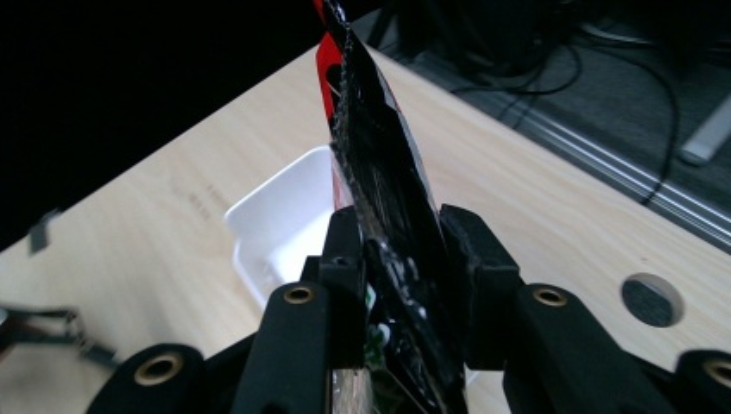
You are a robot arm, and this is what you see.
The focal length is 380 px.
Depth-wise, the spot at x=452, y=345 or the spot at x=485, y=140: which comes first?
the spot at x=452, y=345
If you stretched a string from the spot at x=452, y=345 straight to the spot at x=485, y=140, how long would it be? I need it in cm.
about 40.1cm
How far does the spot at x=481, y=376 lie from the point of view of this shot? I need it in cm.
about 31.8cm
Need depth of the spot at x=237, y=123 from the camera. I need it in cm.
about 52.9cm
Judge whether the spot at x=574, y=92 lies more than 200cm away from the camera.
no
